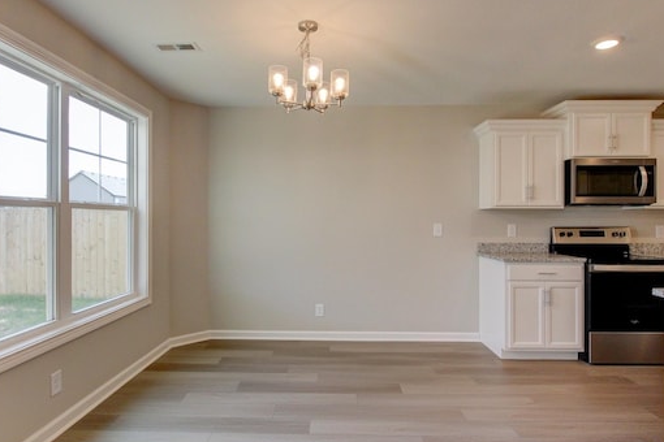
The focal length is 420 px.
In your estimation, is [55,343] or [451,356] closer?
[55,343]

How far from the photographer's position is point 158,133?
12.4 ft

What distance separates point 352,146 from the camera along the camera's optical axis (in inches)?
170

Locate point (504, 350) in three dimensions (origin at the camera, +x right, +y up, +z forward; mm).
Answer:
(1519, -1148, 3745)

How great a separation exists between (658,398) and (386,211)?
255 cm

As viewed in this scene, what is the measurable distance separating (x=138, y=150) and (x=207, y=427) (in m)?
2.32

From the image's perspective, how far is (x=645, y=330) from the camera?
3.68 metres

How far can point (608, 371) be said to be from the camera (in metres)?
3.52

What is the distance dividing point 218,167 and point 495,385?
10.5ft

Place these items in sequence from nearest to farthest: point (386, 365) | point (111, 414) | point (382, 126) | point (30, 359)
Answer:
point (30, 359) < point (111, 414) < point (386, 365) < point (382, 126)

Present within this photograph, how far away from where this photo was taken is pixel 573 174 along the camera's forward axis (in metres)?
3.86

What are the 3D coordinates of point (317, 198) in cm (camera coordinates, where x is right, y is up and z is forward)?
(-16, 23, 431)

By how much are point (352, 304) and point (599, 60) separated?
2.89 metres

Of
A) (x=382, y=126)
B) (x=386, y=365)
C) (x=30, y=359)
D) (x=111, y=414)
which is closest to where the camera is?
(x=30, y=359)

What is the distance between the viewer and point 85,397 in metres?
2.60

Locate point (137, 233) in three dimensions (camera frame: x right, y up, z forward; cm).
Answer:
(-166, -11, 352)

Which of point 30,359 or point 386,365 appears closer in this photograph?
point 30,359

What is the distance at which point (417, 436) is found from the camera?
7.80 feet

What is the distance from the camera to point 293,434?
2367 millimetres

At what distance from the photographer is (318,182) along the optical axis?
431 cm

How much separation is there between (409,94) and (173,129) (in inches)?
89.3

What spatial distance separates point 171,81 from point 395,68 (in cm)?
186
